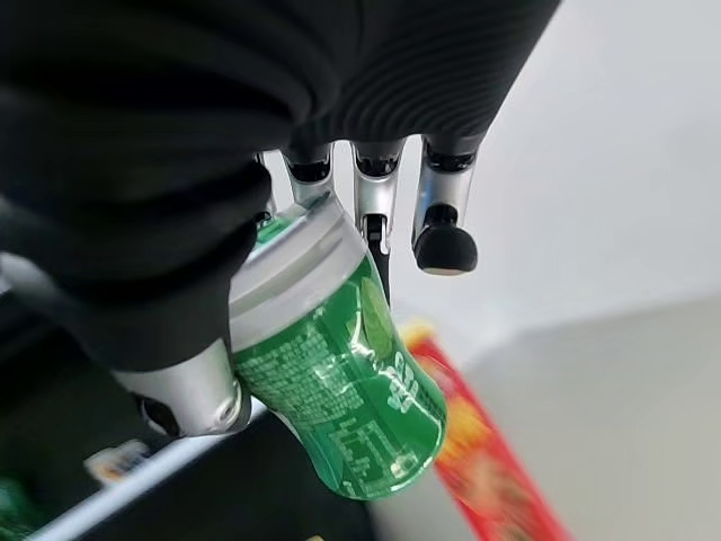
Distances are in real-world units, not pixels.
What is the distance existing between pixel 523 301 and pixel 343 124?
0.938m

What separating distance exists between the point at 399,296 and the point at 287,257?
819 millimetres

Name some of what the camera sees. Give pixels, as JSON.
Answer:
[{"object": "can", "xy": [344, 389]}]

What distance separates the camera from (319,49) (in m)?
0.055

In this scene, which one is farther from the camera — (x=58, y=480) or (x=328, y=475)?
(x=58, y=480)

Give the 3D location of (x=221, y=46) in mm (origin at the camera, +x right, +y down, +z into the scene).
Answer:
(-15, -30, 44)

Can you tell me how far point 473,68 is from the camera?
0.070 meters

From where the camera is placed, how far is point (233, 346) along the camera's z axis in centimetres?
9.0

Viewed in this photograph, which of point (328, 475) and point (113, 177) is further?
point (328, 475)

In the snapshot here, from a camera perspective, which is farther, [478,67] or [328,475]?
[328,475]

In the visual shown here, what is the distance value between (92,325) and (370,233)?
12.4cm

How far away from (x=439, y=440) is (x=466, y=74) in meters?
0.107

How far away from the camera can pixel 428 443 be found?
118 mm

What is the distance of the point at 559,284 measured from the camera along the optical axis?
35.14 inches

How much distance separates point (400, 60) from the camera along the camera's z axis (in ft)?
0.215

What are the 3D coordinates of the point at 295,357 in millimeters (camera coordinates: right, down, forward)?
(-13, 18, 93)

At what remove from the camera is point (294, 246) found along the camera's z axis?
0.091 m

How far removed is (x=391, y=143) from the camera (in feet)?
0.386
